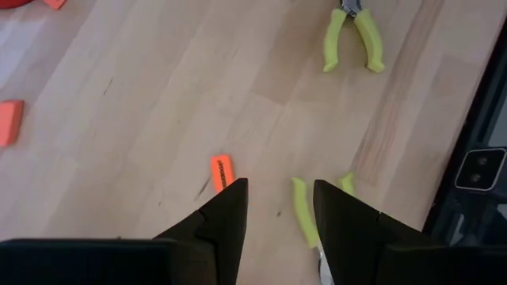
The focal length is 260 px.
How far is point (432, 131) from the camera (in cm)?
28.7
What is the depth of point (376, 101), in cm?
29.5
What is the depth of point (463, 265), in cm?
3.7
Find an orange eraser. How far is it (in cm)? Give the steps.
Location: (11, 107)
Opposite edges: (11, 100), (11, 144)
Size in pixels = 144 − 100 = 44 px
True size ≈ 5.2 cm
Depth = focal length × true size / size in pixels = 260 × 5.2 / 44 = 30.7 cm
